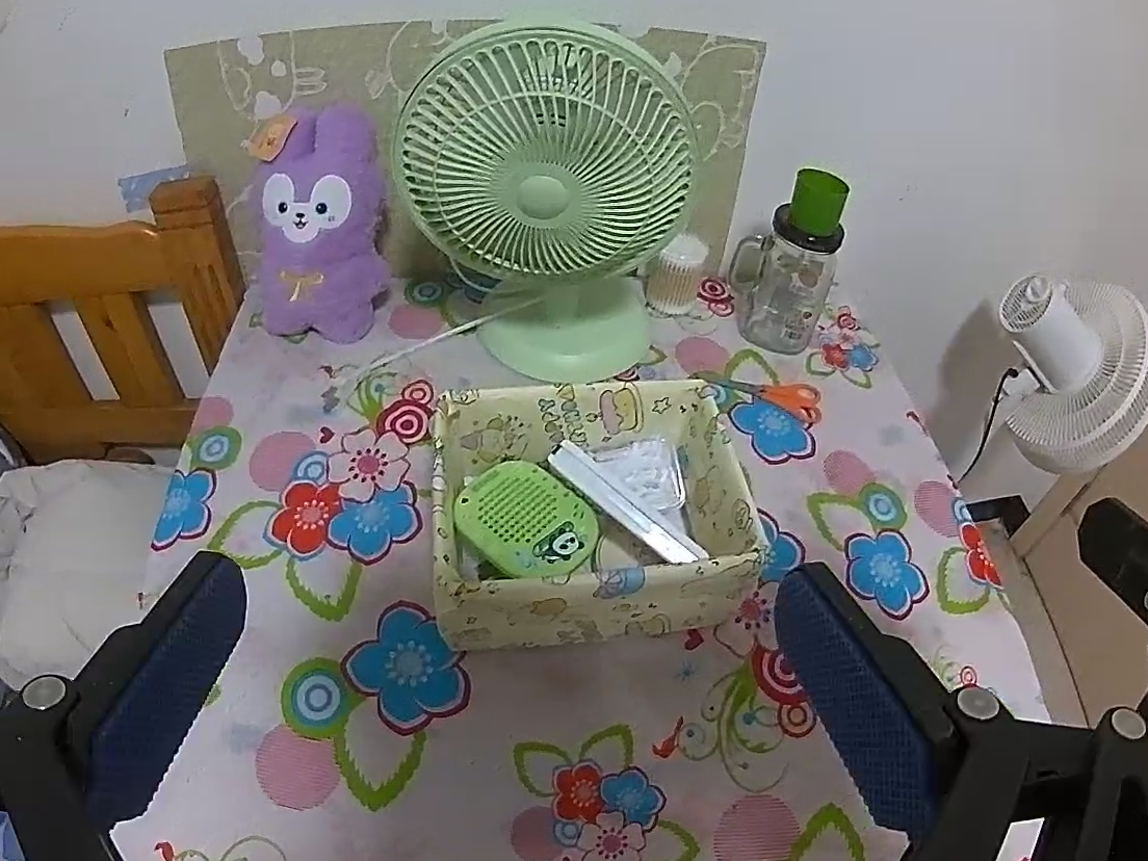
Pushing the green desk fan at (547, 161) to the purple plush rabbit at (321, 279) moves it, in depth from the camera, farther
For the purple plush rabbit at (321, 279) to get to the green desk fan at (547, 161), it must be dragged across the image to the right.
The side of the image the purple plush rabbit at (321, 279) must move toward to reach the green lid at (818, 193) is the right.
